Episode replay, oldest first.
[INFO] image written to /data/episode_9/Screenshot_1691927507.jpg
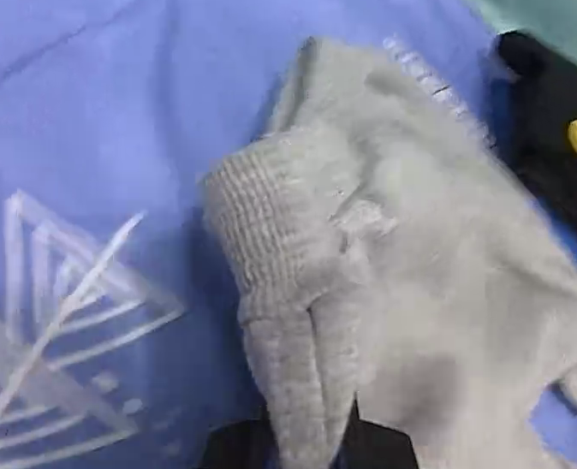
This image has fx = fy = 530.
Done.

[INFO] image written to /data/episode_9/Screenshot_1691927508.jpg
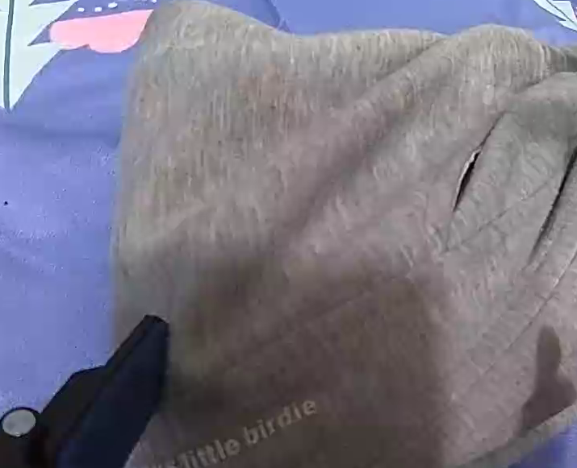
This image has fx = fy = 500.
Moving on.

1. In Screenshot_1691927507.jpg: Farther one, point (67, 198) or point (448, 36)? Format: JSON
{"value": "point (448, 36)"}
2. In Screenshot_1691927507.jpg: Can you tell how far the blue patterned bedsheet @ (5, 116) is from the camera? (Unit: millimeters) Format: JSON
{"value_mm": 209}
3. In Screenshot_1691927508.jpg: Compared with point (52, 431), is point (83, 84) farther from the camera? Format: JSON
{"value": true}
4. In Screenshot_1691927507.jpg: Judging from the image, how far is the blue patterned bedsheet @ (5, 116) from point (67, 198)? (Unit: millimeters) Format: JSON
{"value_mm": 49}
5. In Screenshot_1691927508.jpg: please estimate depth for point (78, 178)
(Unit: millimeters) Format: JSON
{"value_mm": 244}
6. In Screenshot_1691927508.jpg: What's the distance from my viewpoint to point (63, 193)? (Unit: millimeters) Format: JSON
{"value_mm": 237}
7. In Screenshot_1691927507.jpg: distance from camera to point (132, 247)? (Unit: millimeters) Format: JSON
{"value_mm": 223}
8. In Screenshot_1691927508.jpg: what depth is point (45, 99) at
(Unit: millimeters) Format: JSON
{"value_mm": 270}
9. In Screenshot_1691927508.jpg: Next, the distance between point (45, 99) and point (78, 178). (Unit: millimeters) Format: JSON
{"value_mm": 69}
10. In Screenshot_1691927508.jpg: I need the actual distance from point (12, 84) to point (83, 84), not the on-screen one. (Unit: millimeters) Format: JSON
{"value_mm": 49}
